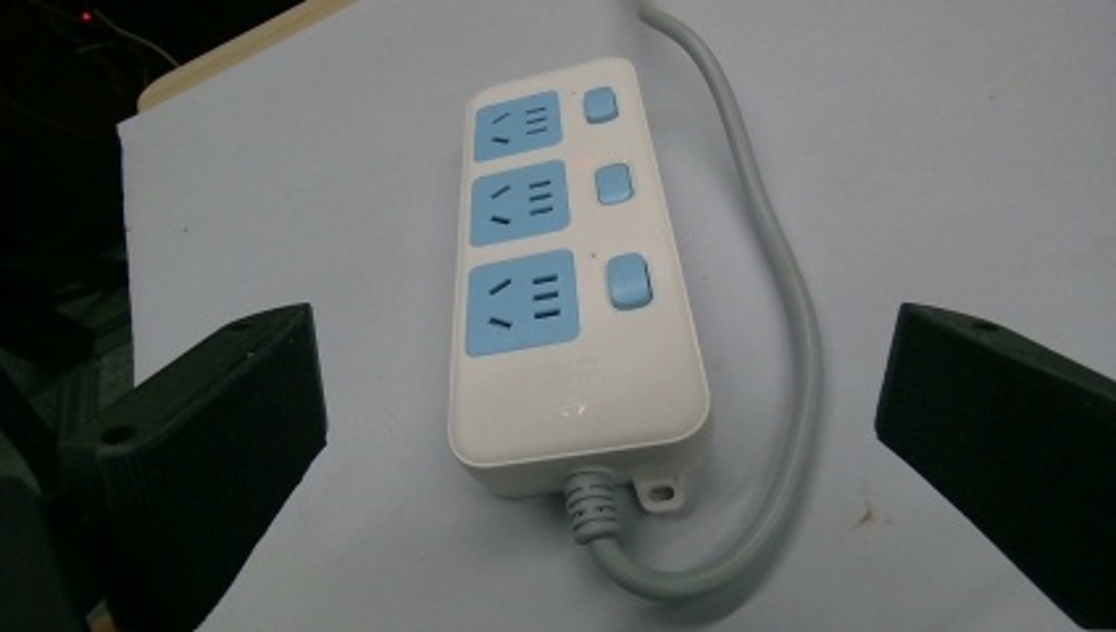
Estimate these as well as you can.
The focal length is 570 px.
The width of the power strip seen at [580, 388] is 0.07 m.
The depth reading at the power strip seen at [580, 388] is 0.15 m.
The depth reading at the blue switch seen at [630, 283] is 0.16 m.
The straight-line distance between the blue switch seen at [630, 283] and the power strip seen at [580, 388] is 0.03 m.
